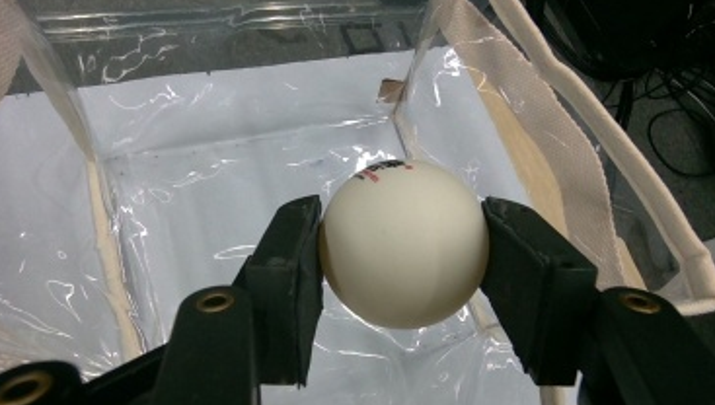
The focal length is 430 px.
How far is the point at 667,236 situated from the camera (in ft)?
0.462

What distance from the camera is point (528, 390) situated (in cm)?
31.2

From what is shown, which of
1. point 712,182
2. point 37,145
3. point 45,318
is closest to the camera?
point 45,318

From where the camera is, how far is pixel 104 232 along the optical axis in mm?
290

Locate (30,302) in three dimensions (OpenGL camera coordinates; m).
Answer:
(-0.204, -0.063, -0.267)

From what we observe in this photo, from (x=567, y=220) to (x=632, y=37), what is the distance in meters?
1.410

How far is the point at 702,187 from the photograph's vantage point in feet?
4.283

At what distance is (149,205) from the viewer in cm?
30.6

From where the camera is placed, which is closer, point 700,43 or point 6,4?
point 6,4

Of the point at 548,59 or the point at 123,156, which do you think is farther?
the point at 123,156

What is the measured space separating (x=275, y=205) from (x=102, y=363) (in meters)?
0.150

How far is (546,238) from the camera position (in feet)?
0.251

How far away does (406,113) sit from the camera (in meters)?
0.370

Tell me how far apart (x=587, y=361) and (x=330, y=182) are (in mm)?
285

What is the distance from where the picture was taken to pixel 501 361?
31.6 cm

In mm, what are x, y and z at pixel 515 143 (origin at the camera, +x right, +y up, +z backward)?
(150, 56, -399)

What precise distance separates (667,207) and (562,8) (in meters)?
1.502

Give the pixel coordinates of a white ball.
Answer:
(404, 256)
